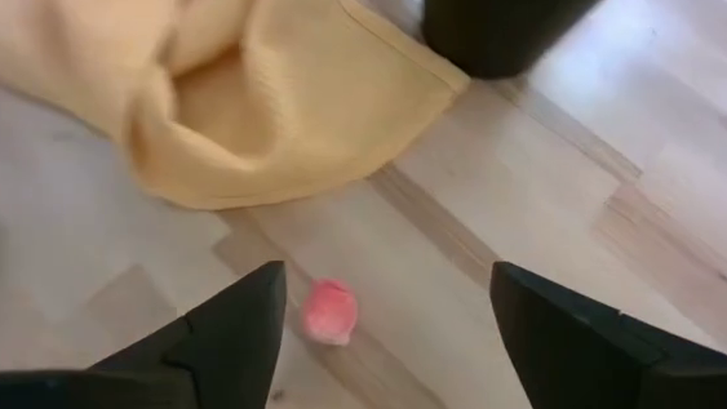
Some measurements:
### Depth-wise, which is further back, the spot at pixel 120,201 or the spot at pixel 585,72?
The spot at pixel 585,72.

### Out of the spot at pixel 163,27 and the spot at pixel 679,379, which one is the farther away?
The spot at pixel 163,27.

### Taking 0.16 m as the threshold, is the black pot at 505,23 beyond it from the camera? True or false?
True.

